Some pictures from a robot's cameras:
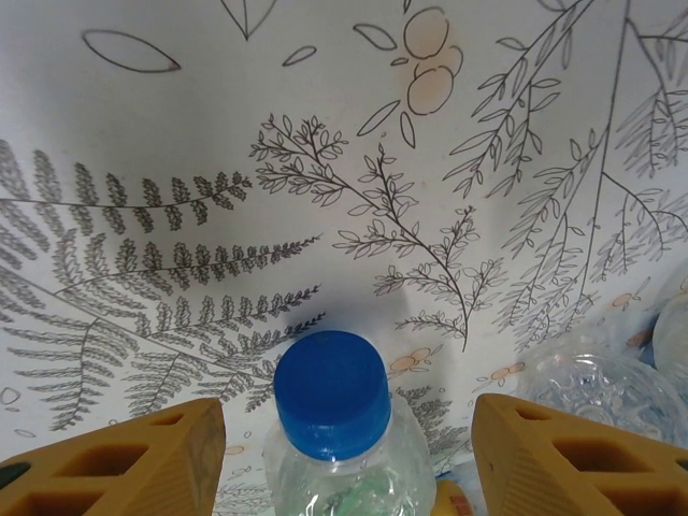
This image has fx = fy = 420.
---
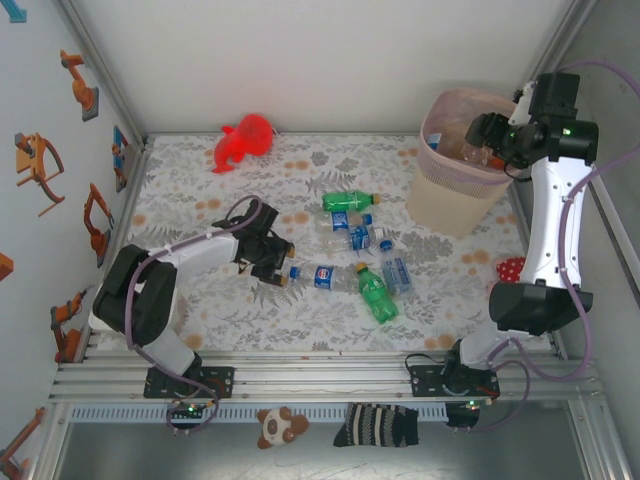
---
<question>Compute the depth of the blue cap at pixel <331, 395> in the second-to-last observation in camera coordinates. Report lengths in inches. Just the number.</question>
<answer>4.2</answer>
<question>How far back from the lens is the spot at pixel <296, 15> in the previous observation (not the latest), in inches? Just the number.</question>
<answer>2.5</answer>
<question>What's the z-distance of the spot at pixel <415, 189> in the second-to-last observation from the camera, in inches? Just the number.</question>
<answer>3.8</answer>
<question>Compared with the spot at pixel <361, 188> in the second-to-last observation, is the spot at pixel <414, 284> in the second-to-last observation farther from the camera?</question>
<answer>yes</answer>
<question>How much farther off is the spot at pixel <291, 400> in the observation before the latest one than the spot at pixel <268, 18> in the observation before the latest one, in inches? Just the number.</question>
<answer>1.7</answer>
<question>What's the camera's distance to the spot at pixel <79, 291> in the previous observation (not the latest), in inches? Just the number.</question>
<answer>3.6</answer>
